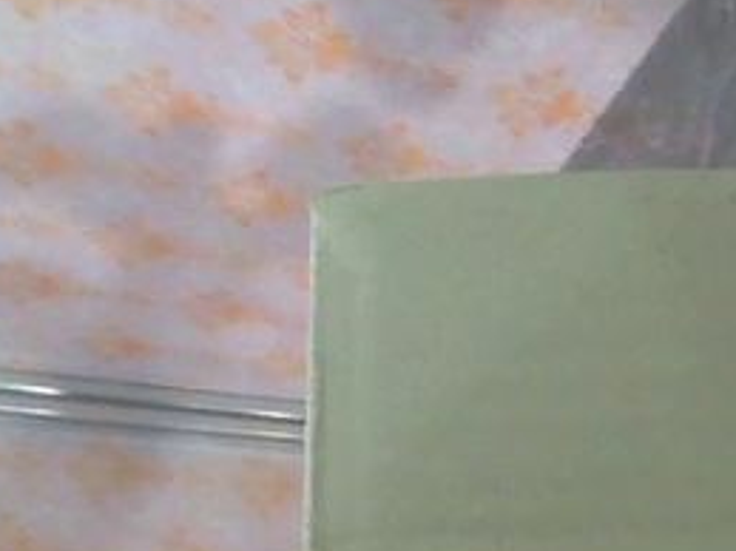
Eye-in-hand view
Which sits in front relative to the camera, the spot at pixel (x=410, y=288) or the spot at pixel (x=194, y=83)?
The spot at pixel (x=410, y=288).
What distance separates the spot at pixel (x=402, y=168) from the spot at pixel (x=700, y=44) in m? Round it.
0.21 metres.
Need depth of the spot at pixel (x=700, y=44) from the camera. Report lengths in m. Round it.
0.50 metres.
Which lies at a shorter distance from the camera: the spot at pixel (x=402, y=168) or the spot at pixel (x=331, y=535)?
The spot at pixel (x=331, y=535).
